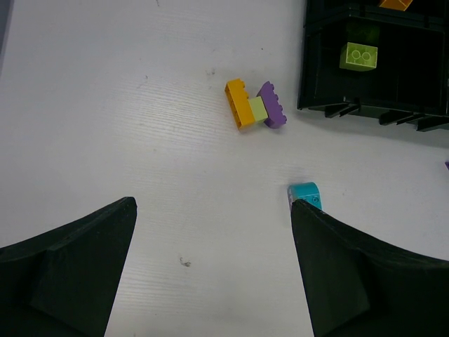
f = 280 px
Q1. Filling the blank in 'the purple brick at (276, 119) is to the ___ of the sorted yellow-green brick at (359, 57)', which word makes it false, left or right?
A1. right

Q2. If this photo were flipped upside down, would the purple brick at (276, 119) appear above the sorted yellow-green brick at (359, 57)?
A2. yes

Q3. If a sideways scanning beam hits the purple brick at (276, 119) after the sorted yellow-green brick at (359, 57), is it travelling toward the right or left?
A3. left

